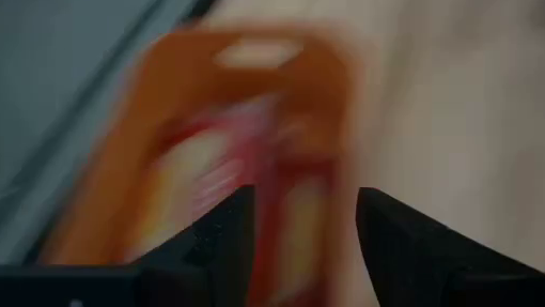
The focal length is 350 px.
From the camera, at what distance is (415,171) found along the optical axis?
31.0 centimetres

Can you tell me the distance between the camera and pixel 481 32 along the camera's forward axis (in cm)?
35.7

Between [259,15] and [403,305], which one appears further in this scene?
[259,15]

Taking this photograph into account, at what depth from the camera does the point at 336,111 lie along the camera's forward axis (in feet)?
1.16

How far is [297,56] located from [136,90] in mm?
144

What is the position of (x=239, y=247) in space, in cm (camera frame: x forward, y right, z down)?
(8.1, -0.7, 2.2)

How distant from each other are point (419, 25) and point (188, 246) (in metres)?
0.39

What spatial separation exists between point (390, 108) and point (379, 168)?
6.5 centimetres

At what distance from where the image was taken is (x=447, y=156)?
0.31 meters

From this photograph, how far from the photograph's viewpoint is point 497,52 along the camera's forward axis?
34.2 cm

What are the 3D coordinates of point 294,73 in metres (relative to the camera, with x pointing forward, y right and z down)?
(0.329, 0.021, -0.077)

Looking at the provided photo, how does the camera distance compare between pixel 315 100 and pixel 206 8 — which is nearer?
pixel 315 100

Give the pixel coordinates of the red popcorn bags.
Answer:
(258, 194)

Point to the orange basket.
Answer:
(247, 151)

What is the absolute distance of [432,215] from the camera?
0.29 meters

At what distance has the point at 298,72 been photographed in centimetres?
32.7

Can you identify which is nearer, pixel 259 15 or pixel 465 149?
pixel 465 149

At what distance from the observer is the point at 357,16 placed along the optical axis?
39.7 cm

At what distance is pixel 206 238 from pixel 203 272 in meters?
0.01
